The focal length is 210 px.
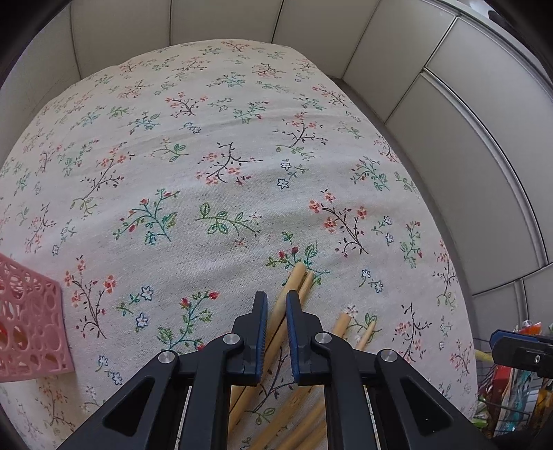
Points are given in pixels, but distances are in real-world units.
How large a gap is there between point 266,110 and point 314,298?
0.20 m

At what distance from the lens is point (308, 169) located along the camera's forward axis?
17.9 centimetres

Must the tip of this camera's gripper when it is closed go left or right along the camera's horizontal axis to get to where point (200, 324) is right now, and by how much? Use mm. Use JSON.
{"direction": "left", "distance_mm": 47}

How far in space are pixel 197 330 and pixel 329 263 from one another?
101 mm

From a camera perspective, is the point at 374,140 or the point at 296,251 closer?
the point at 296,251

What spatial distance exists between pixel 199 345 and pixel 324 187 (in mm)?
153

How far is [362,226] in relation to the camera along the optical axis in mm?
170

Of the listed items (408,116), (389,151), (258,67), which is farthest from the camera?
(408,116)

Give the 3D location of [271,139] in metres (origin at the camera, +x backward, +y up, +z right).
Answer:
(-0.188, 0.100, -0.006)

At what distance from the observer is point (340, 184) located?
0.18 m

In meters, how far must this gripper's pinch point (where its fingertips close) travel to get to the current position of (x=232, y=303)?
0.03

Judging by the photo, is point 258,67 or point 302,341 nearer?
point 302,341

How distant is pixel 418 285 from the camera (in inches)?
6.45

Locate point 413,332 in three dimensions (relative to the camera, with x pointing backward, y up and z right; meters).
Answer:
(-0.146, -0.077, 0.117)

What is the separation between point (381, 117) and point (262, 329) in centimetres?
95.8

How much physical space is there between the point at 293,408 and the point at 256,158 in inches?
7.64

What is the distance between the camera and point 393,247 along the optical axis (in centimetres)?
17.0

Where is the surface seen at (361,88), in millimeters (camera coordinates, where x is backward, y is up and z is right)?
(-745, 722, 388)

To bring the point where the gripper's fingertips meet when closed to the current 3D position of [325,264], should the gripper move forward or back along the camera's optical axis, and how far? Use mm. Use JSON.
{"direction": "forward", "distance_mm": 20}

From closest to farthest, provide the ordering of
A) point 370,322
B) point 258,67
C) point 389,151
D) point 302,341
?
point 302,341 → point 370,322 → point 389,151 → point 258,67

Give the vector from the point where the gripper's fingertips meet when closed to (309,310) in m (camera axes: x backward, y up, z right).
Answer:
(-0.005, -0.010, 0.021)

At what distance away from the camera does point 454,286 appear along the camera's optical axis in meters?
0.17

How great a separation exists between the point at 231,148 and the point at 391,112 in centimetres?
82.2

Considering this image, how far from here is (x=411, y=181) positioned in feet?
0.70

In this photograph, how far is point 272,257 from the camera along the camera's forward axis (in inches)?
5.65

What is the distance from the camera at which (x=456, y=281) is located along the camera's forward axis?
0.585 ft

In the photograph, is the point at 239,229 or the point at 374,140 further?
the point at 374,140
